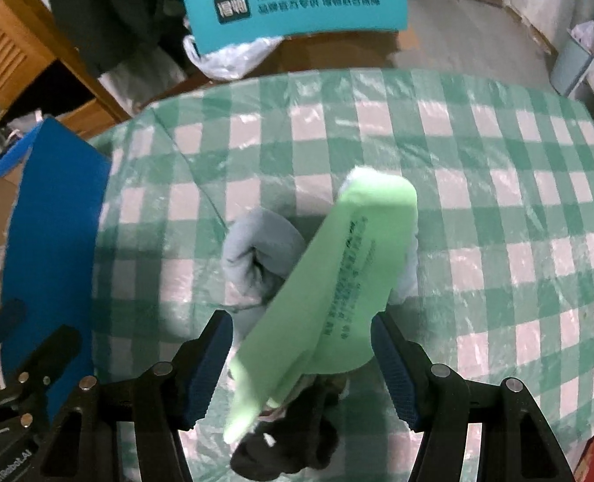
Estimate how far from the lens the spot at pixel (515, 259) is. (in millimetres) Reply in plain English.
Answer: From where the picture was taken, the spot at pixel (515, 259) is about 178 millimeters away.
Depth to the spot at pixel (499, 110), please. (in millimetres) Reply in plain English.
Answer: The spot at pixel (499, 110) is at a depth of 199 millimeters.
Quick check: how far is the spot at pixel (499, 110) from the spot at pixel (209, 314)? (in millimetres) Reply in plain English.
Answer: The direct distance between the spot at pixel (499, 110) and the spot at pixel (209, 314) works out to 339 millimeters.
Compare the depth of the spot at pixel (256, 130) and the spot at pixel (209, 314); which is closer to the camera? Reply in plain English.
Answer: Of the spot at pixel (256, 130) and the spot at pixel (209, 314), the camera is closer to the spot at pixel (209, 314).
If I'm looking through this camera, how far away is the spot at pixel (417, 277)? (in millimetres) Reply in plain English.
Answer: Measured from the camera, the spot at pixel (417, 277) is 192 millimeters away.
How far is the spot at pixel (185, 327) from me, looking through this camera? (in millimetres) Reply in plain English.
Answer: The spot at pixel (185, 327) sits 199 millimeters from the camera.
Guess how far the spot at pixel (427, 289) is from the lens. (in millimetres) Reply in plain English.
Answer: The distance between the camera and the spot at pixel (427, 289) comes out to 189 millimeters.
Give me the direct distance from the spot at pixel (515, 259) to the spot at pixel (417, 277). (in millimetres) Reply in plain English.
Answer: As the crow flies, the spot at pixel (515, 259) to the spot at pixel (417, 277) is 99 millimeters.
